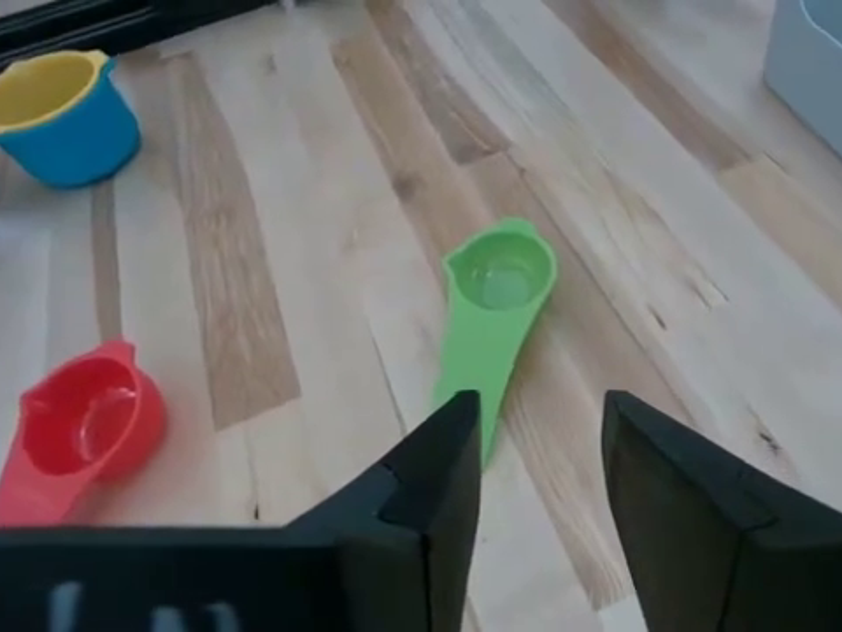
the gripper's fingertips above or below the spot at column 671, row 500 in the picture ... Above.
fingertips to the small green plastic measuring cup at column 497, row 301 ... 185mm.
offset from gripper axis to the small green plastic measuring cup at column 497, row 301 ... 9mm to the left, then 38mm down.
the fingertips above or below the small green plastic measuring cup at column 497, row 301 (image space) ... Below.
